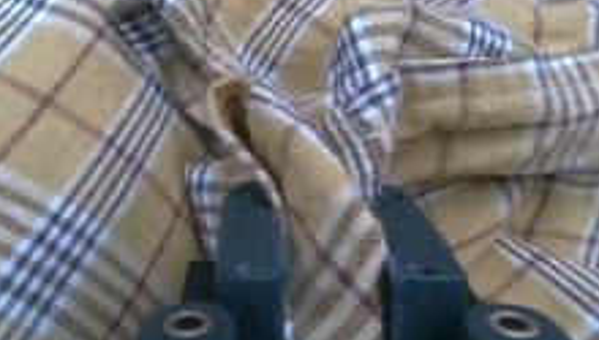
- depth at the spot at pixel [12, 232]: 90 mm
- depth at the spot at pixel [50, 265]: 92 mm
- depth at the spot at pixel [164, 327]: 72 mm
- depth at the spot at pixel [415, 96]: 145 mm
